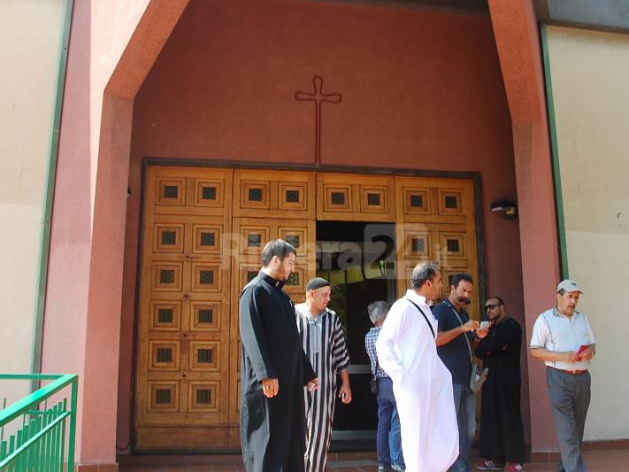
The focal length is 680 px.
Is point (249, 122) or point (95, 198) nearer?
point (95, 198)

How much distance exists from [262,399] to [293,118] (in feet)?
13.6

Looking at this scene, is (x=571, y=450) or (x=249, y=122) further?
(x=249, y=122)

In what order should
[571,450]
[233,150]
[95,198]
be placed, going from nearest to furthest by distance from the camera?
[571,450] < [95,198] < [233,150]

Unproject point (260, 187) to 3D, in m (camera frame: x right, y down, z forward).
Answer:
(-0.57, -0.51, 7.26)

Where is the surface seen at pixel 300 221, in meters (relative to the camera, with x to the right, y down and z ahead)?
(-0.15, -0.15, 7.27)

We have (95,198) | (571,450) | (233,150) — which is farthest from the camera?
(233,150)

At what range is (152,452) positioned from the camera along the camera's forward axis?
6.52 metres

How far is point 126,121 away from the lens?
6.22 metres

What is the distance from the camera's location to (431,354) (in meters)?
4.24

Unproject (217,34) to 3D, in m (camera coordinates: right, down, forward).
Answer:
(-1.04, -2.15, 7.43)

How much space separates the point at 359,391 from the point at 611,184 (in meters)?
3.87

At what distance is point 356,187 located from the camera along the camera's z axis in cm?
746

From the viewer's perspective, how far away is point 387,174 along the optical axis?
7.49 meters

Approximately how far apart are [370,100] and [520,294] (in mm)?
2688

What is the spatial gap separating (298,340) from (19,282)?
3.39 m

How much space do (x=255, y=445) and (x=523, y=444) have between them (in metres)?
2.97

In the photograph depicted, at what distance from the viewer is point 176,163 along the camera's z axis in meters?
7.09

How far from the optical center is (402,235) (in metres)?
7.45

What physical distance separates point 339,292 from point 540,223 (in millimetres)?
2918

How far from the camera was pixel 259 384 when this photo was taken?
3.82 metres

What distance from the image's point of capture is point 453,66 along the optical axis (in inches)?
309

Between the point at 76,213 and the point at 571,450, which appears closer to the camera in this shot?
the point at 571,450
